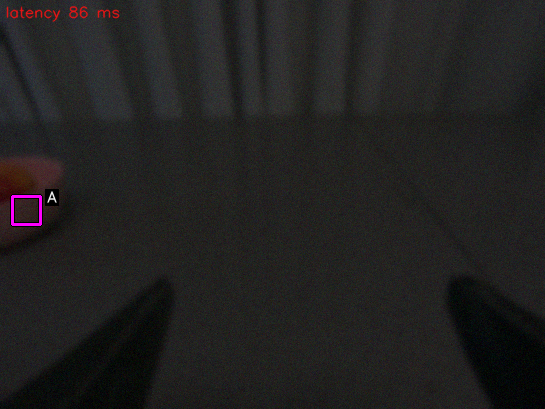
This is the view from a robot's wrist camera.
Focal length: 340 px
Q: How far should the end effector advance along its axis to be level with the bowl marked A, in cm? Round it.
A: 18cm
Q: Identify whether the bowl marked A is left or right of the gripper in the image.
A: Left
